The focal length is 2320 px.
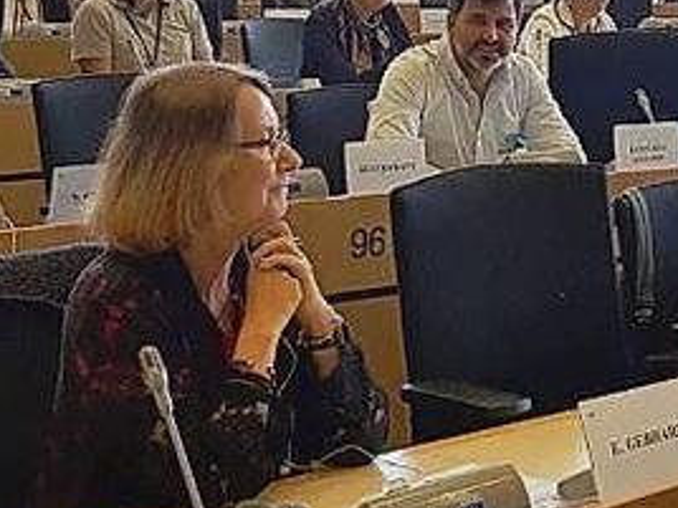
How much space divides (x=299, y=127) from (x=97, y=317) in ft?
10.2

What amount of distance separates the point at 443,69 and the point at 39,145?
3.48 ft

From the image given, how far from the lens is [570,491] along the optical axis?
8.68ft

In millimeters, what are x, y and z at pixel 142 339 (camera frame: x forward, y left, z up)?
(2952, 242, -106)

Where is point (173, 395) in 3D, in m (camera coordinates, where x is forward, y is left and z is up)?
(2.96, 0.20, -0.18)

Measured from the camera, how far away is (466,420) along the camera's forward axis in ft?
12.8

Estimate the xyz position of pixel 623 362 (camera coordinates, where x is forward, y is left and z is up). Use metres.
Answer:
(4.27, -0.52, -0.20)

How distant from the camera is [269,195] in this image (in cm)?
306

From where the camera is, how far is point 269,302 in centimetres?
306

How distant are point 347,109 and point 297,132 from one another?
20 cm

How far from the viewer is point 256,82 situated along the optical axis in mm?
3148

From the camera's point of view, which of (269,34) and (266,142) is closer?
(266,142)

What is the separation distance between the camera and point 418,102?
6.06m

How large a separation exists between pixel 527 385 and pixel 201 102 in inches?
50.7

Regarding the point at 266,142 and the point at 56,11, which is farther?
the point at 56,11

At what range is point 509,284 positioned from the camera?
4.14 meters

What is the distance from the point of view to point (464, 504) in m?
2.47

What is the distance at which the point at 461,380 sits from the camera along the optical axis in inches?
159

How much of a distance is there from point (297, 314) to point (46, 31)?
5379mm

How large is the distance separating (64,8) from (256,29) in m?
0.83
